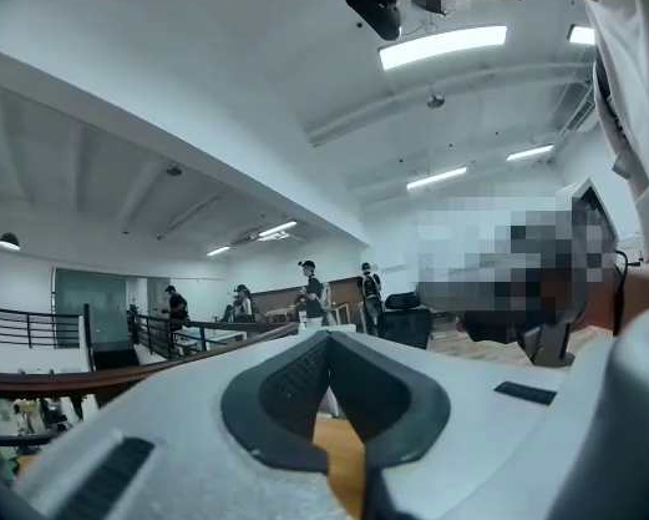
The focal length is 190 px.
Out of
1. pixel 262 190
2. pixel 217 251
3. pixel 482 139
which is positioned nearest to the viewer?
pixel 262 190

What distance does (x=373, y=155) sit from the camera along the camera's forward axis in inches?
128.59

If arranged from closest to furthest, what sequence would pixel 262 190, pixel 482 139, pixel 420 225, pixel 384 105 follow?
pixel 262 190 < pixel 384 105 < pixel 482 139 < pixel 420 225

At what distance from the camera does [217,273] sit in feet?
21.362

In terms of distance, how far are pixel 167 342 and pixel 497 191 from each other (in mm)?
8161

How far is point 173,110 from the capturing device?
749 mm

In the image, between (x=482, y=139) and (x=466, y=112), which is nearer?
(x=466, y=112)

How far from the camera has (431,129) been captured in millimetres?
2608

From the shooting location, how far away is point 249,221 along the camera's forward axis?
202.22 inches

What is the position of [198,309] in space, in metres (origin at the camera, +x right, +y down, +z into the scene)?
(-4.200, 1.754, 5.644)

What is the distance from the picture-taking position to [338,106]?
7.192ft

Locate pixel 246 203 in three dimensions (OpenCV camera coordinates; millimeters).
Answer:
(-1893, -1322, 4200)

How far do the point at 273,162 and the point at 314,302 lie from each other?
2080mm

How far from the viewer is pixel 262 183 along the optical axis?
146.7 centimetres

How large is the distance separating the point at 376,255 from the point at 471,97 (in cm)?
404.2

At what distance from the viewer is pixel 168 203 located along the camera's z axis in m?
3.653

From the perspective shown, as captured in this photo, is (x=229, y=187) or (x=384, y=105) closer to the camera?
(x=384, y=105)

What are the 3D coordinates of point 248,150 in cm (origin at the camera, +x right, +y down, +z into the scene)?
(-64.8, -91.3, 136.5)

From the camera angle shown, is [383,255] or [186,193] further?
[383,255]

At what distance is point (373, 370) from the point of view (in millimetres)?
70

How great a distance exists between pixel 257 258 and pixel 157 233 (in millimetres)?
3524

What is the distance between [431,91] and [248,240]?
5235mm

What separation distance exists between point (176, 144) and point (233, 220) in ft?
14.584
